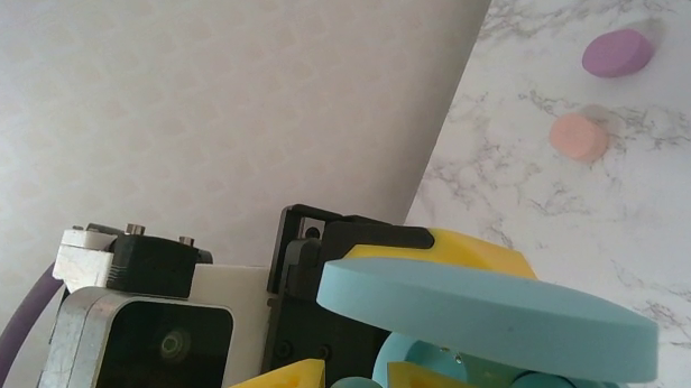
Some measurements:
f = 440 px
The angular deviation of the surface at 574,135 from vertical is 88 deg.
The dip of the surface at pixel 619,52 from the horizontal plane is 2 deg.
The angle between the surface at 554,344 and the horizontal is 56 deg.
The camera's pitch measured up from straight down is 66 deg.
